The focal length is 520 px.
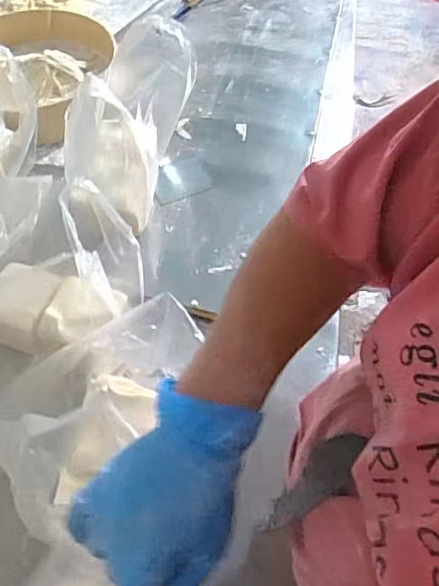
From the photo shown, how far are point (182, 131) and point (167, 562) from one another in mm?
689

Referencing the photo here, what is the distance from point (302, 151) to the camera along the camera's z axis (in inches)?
32.78

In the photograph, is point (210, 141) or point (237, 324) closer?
point (237, 324)

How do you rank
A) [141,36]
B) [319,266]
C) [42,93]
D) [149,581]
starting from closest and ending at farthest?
[149,581] → [319,266] → [141,36] → [42,93]

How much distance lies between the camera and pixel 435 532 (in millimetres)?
261

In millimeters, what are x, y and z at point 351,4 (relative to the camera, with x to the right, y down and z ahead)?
(303, -662, 1158)

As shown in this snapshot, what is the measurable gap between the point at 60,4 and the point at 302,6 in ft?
1.820

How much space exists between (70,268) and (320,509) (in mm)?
388

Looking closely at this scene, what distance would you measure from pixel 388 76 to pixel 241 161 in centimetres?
207.6

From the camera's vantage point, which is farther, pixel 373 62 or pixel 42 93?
pixel 373 62

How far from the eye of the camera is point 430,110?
297 millimetres

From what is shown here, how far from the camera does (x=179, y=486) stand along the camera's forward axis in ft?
1.094

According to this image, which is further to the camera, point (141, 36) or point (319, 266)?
point (141, 36)

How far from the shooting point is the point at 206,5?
1.088 metres

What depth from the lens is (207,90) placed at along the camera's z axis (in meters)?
0.912

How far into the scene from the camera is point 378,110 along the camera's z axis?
2.418 metres

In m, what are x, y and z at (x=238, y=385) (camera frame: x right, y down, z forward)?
(0.012, 0.058, 0.350)

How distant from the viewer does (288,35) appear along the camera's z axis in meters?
1.033

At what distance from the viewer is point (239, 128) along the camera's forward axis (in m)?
0.862

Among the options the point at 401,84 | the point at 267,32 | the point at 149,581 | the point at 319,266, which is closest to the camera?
the point at 149,581

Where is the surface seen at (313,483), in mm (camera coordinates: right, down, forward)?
(66, 133, 392)

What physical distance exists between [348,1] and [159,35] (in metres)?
0.718

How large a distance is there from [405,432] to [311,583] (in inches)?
6.76
